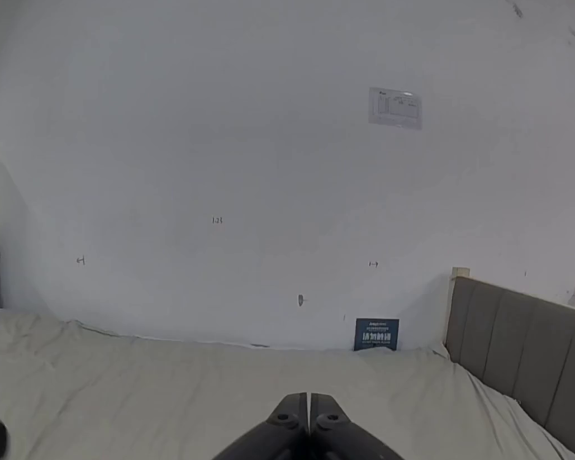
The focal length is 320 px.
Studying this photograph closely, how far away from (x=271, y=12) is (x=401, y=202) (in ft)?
3.332

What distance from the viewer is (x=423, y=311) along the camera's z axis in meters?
1.178

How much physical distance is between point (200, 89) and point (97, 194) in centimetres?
62.5

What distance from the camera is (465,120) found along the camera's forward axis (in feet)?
3.898

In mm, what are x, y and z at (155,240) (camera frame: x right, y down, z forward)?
(-538, 33, 1222)

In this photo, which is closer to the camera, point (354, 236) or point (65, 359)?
point (65, 359)

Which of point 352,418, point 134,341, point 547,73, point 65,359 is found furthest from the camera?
point 547,73

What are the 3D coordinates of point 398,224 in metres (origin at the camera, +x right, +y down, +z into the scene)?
(0.431, -0.026, 1.192)

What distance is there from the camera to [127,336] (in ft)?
3.641

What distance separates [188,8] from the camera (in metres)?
1.233

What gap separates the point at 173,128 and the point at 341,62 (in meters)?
0.740

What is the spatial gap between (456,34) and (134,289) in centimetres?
185.1

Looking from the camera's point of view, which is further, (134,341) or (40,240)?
(40,240)

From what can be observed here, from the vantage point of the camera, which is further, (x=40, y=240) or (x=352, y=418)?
(x=40, y=240)

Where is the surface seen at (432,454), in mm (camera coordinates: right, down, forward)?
(277, 434, 469)

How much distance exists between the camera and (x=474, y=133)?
1.186 m

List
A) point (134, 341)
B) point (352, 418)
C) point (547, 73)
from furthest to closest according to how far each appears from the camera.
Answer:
point (547, 73), point (134, 341), point (352, 418)

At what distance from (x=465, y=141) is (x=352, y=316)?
88.1 cm

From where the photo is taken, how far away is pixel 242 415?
2.091ft

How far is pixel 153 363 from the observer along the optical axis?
0.880 metres

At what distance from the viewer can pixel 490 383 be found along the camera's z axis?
69.7cm

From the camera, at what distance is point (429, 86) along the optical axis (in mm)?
1196

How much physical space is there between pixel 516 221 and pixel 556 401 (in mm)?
958
